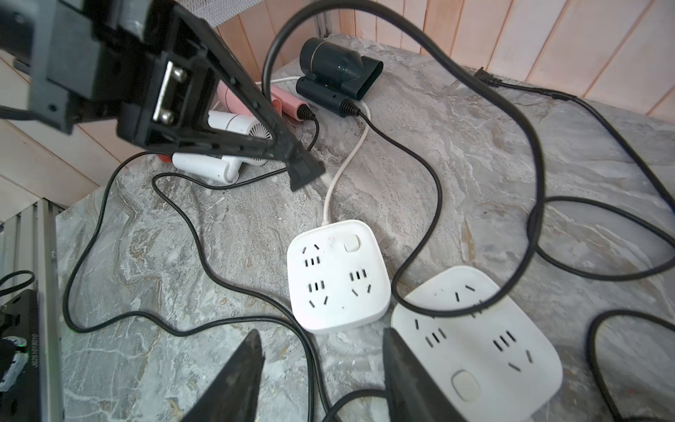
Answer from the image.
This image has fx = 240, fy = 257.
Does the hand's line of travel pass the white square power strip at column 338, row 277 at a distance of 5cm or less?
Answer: no
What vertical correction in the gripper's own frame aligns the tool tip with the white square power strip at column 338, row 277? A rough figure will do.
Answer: down by 7cm
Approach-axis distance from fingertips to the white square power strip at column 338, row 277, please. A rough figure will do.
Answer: around 12cm
